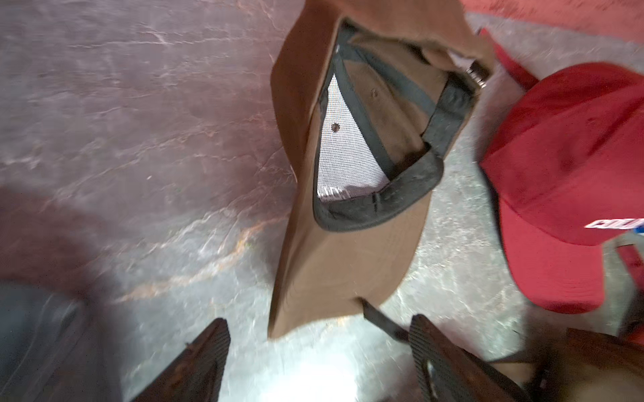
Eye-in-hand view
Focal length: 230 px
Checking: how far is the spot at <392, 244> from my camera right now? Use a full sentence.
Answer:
The distance between the camera and the spot at <392, 244> comes out to 8.3 in.
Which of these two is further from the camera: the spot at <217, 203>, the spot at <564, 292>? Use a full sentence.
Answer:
In terms of distance to the camera, between the spot at <217, 203> and the spot at <564, 292> the larger belongs to the spot at <564, 292>.
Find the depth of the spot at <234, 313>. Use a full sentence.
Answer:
The range from the camera to the spot at <234, 313> is 7.4 in.
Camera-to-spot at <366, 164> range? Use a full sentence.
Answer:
The z-distance from the camera to the spot at <366, 164> is 9.4 in.
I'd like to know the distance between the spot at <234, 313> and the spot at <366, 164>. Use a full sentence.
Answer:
Measured in 3D, the distance from the spot at <234, 313> to the spot at <366, 164> is 7.0 in.
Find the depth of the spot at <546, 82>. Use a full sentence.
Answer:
The spot at <546, 82> has a depth from the camera of 10.1 in.
